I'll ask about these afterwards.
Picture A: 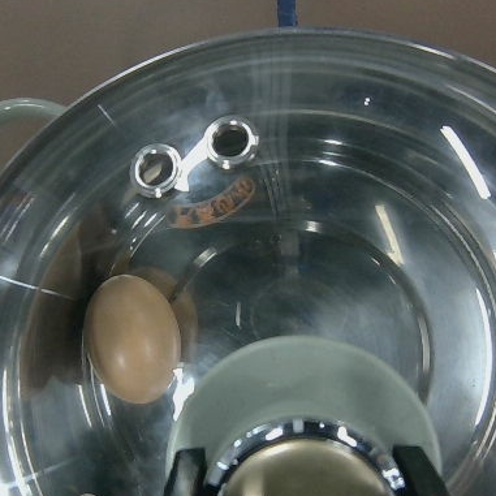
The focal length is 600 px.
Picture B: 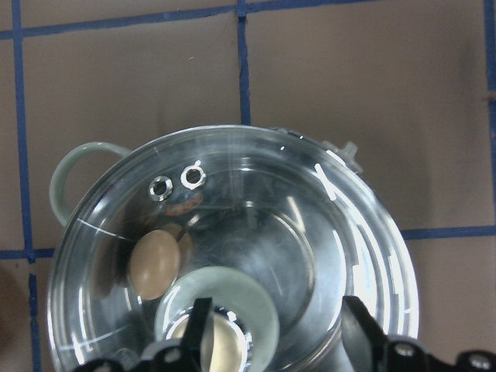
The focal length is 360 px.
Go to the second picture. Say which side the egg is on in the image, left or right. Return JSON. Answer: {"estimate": "left"}
